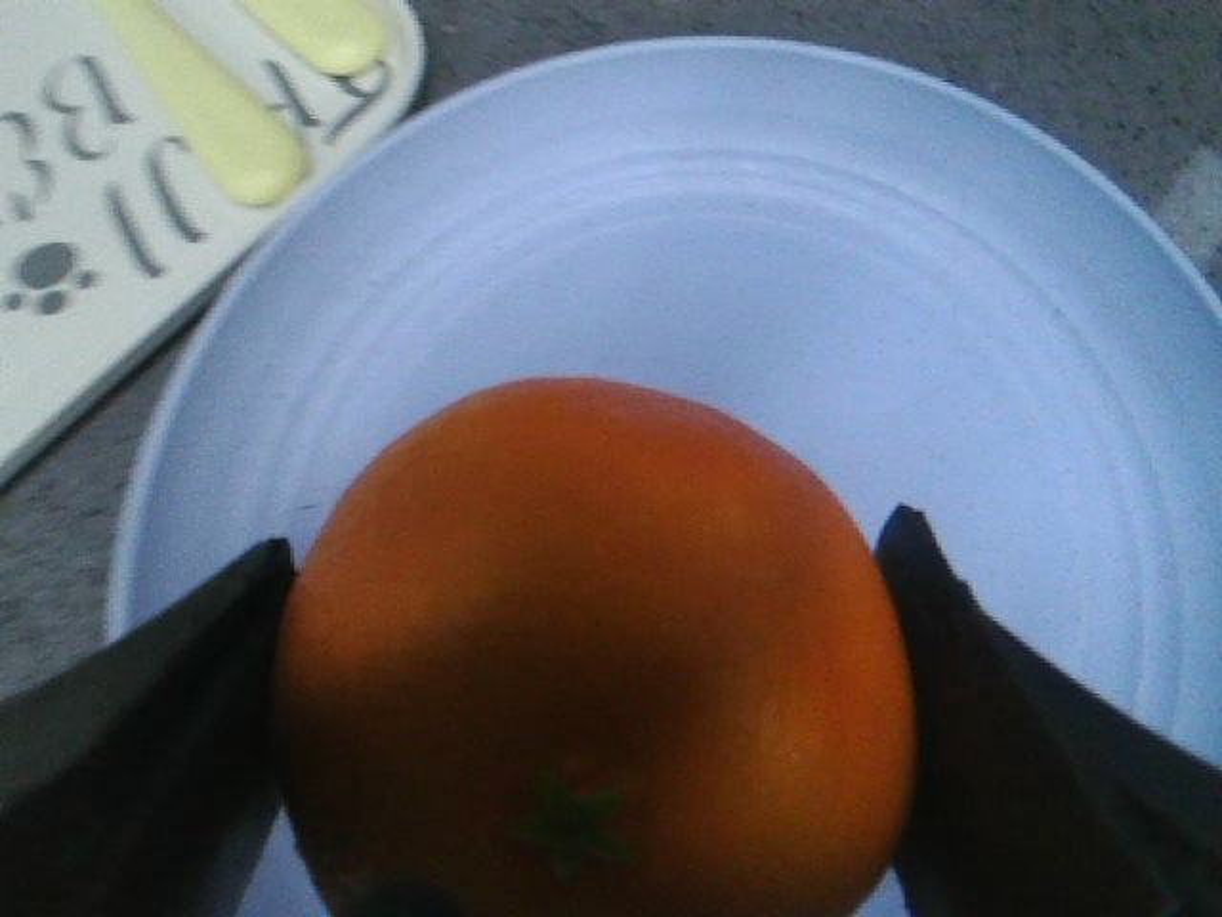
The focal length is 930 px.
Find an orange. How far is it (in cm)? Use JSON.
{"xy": [592, 663], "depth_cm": 8.3}
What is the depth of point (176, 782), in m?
0.08
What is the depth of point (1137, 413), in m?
0.20
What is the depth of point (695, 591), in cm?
8.6
